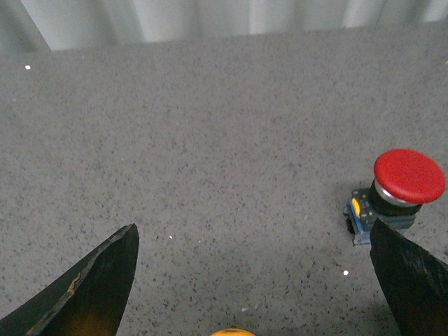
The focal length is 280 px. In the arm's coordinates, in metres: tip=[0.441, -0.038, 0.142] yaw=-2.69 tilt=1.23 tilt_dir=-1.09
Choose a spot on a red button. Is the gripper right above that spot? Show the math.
Red button: pixel (402, 185)
Where the gripper would land: (247, 313)
Gap right in the image ≈ 0.089 m
Gap up in the image ≈ 0.047 m
Image right, in the arm's axes = (cos(yaw), sin(yaw)) = (cos(-2.69), sin(-2.69)) = (-0.900, -0.436)
Image up, in the arm's axes = (-sin(yaw), cos(yaw)) = (0.436, -0.900)
Move = gap right × image right + gap up × image up = 0.089 × (-0.900, -0.436) + 0.047 × (0.436, -0.900) = (-0.060, -0.081) m
Target = tip + move = (0.441, -0.038) + (-0.060, -0.081) = (0.381, -0.119) m
Distance to move = √((-0.060)² + (-0.081)²) = 0.101 m
Lined up (within 0.02 m)? 0.101 ≥ 0.02, so no
